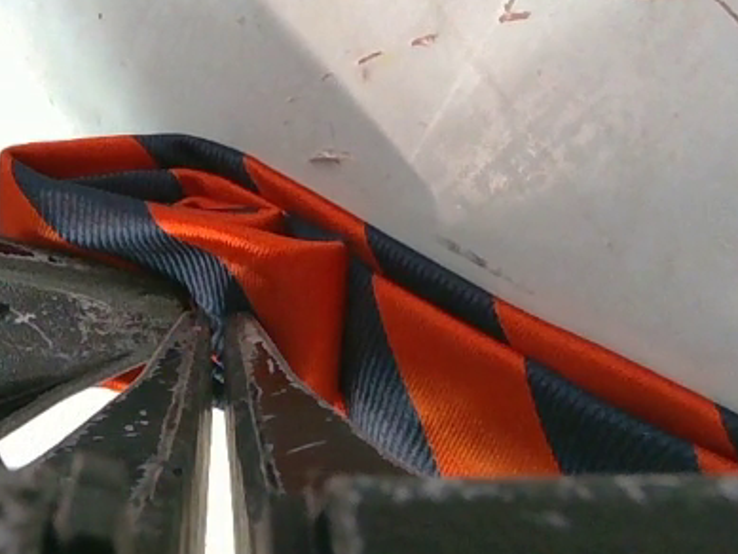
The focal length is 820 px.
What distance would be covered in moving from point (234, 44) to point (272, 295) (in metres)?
0.05

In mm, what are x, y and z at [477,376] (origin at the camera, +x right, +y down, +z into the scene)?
(15, 14, 126)

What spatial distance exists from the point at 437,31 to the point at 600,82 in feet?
0.08

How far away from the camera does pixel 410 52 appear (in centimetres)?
12.7

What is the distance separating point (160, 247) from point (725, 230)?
0.08 meters

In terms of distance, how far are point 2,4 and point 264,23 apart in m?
0.10

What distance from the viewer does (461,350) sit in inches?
5.03

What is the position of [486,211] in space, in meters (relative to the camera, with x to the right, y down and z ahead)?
(0.017, -0.010, 0.128)

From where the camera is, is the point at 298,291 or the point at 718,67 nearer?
the point at 718,67

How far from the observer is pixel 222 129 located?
0.16 m

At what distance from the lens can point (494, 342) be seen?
5.01 inches

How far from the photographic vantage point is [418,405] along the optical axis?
13.4 cm

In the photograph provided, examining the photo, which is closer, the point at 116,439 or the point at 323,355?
the point at 116,439

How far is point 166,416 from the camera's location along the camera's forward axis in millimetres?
95

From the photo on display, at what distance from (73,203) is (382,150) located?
0.180ft

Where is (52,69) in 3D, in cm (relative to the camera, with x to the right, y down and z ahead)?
(-8.2, -5.4, 20.0)

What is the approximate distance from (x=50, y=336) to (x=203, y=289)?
0.102 feet

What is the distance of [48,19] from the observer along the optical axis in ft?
0.63

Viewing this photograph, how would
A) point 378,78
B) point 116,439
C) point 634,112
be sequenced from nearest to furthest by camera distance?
point 116,439 → point 634,112 → point 378,78

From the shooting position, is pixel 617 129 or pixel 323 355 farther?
pixel 323 355

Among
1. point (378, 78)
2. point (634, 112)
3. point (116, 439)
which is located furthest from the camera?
point (378, 78)

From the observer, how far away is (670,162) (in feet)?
0.35

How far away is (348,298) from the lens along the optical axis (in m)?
0.14
